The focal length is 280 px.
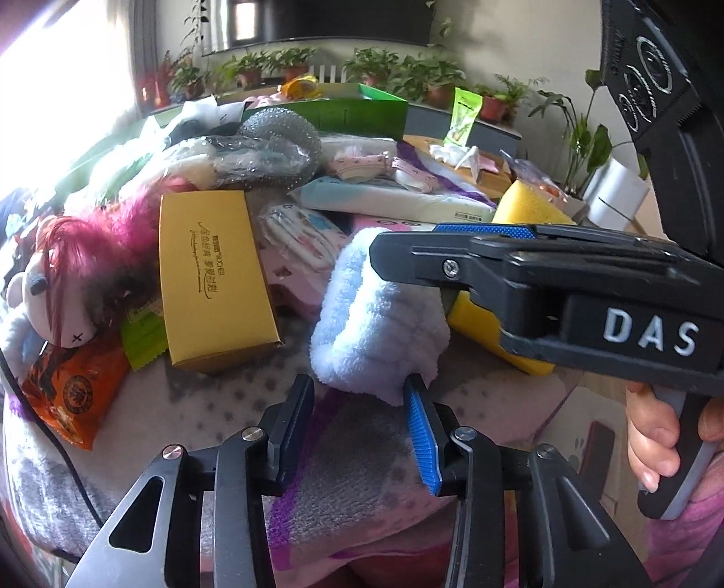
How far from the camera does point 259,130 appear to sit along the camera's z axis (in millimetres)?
167

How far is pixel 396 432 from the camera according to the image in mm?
126

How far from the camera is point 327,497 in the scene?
0.343ft

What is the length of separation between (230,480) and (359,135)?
0.403 m

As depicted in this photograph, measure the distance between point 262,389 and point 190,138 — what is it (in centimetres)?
24.7

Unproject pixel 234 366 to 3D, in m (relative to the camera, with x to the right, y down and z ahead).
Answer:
(-0.069, 0.032, 0.140)

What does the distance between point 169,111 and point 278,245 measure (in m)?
0.475

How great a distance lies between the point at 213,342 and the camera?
0.107 m

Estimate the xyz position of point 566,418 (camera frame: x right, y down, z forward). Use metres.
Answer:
(0.135, 0.071, 0.135)

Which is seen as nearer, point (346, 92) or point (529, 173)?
point (346, 92)

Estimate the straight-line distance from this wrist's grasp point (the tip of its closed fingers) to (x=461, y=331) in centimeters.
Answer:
6.3

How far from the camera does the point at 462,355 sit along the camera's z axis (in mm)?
155

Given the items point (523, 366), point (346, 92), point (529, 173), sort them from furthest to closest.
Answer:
1. point (529, 173)
2. point (346, 92)
3. point (523, 366)

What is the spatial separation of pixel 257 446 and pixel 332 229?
0.136 metres

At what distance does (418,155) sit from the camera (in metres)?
0.332

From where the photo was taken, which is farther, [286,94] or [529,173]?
[529,173]

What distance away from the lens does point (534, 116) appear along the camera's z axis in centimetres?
104.4

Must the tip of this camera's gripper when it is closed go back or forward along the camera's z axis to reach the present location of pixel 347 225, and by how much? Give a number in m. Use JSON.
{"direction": "forward", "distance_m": 0.049}

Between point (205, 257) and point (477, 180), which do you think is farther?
point (477, 180)

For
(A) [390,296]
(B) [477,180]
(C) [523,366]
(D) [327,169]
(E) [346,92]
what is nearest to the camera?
(A) [390,296]

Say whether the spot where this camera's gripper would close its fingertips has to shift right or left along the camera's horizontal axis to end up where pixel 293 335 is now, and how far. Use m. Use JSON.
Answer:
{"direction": "left", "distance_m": 0.038}

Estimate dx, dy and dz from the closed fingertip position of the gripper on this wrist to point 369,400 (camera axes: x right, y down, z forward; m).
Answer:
(0.005, 0.011, 0.005)

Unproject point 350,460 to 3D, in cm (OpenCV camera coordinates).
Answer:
(-0.5, 7.0, 11.7)

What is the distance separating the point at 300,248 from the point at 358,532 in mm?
158

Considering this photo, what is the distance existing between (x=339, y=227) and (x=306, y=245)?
0.029m

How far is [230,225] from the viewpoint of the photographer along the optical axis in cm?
13.1

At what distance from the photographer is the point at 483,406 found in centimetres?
13.6
